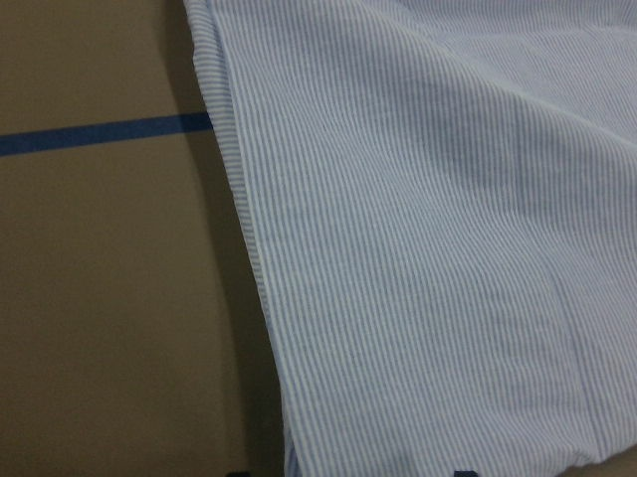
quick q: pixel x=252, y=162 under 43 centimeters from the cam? Yes
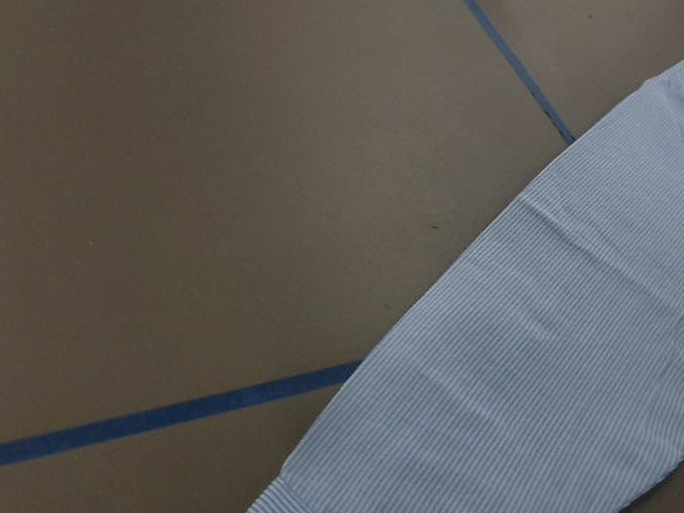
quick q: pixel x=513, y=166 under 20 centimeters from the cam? No
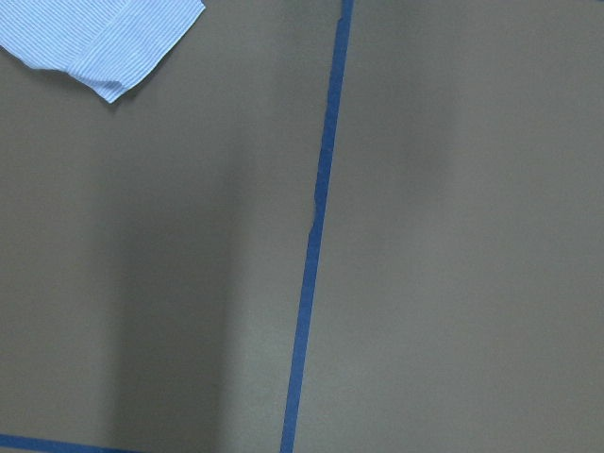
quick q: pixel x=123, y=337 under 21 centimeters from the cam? No
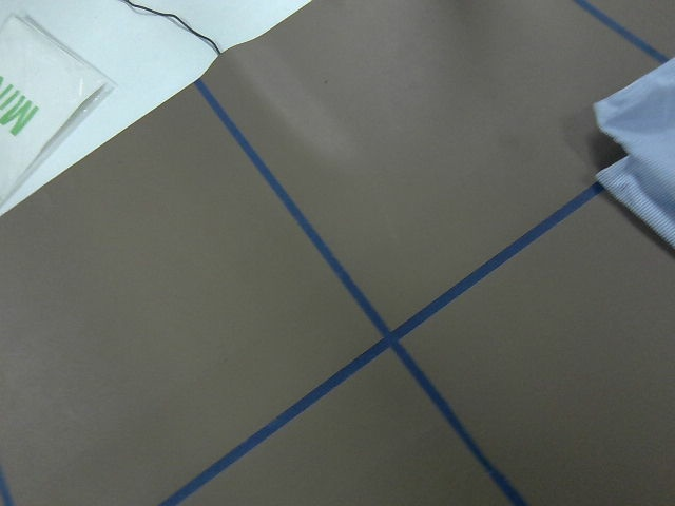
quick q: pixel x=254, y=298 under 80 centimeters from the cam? Yes
